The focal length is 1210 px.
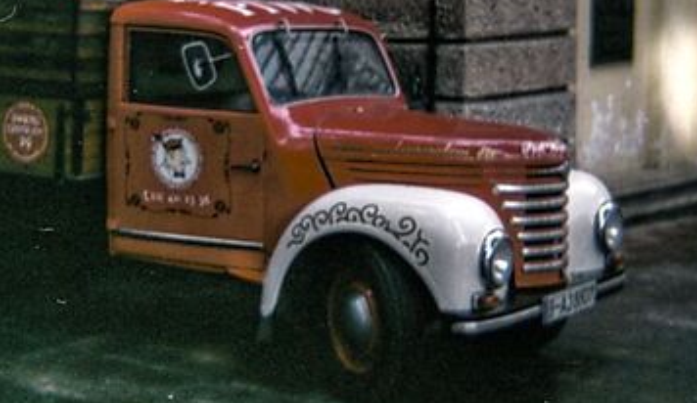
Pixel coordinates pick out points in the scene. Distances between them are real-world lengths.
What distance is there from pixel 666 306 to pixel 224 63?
3.46m

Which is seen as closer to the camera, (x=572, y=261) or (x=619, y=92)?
(x=572, y=261)

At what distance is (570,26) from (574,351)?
354 cm

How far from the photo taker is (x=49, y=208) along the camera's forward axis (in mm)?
6851

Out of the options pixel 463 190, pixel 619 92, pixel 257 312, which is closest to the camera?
pixel 463 190

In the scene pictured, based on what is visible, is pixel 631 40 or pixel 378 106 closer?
pixel 378 106

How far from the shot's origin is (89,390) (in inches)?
244

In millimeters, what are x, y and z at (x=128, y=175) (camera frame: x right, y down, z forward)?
(-1243, -149, 6767)

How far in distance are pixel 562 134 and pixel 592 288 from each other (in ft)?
12.2

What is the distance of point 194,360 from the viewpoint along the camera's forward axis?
6.71 m

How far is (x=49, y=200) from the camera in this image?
22.4 ft

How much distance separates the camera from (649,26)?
1115cm

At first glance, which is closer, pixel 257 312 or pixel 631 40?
pixel 257 312

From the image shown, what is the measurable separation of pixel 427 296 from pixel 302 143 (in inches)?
41.2

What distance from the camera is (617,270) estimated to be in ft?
21.6

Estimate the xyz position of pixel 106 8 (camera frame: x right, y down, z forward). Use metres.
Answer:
(-1.36, -1.09, 6.74)

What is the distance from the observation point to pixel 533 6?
370 inches

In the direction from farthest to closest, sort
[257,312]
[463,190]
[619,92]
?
[619,92] → [257,312] → [463,190]

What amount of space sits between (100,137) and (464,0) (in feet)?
10.9

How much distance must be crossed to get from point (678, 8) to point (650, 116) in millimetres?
996

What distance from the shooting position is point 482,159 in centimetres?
599

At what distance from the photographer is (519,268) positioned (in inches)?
241

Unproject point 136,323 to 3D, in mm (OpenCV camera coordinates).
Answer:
(-1293, 747, 7307)
